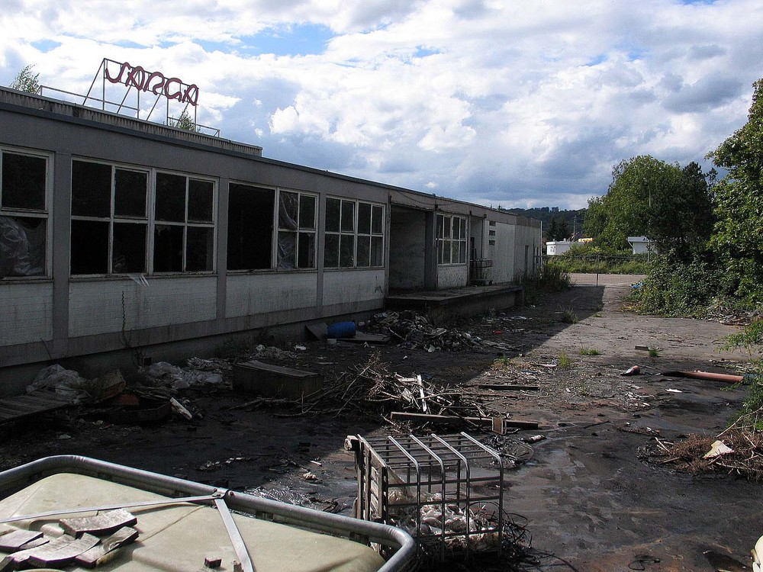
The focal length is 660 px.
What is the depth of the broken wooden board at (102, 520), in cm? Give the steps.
Edges: (64, 530), (136, 517)
Real span ~ 26.4 cm
Span in pixels = sqrt((136 - 64)**2 + (530 - 517)**2) = 73 px
Distance = focal length * real span / span in pixels = 660 * 26.4 / 73 = 238.7 cm
